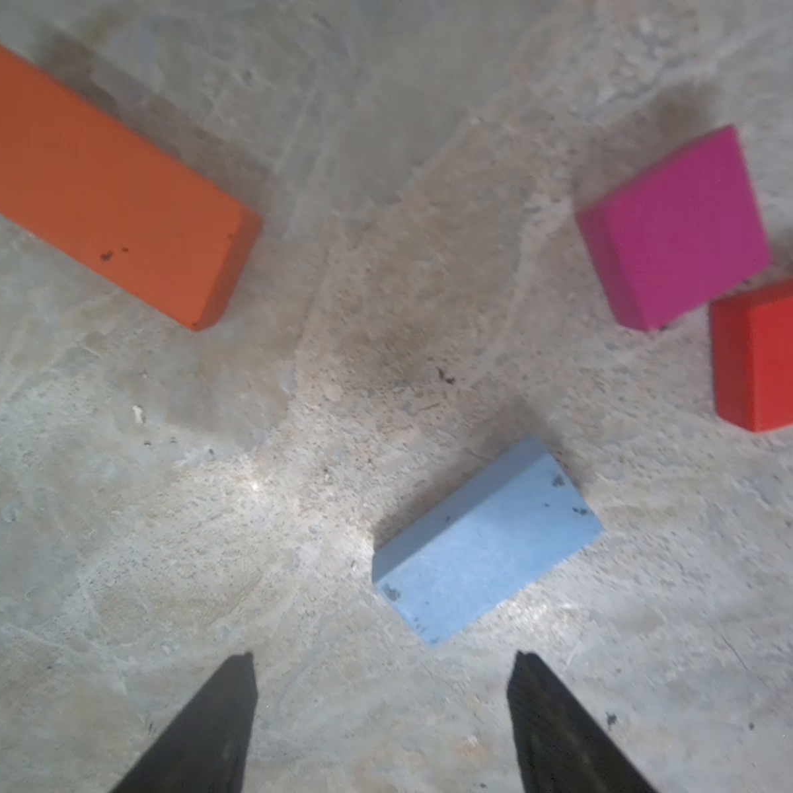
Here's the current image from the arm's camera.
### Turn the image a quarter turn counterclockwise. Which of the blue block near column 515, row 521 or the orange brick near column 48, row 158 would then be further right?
The blue block.

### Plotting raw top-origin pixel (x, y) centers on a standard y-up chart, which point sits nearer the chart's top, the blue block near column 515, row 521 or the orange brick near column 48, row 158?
The blue block.

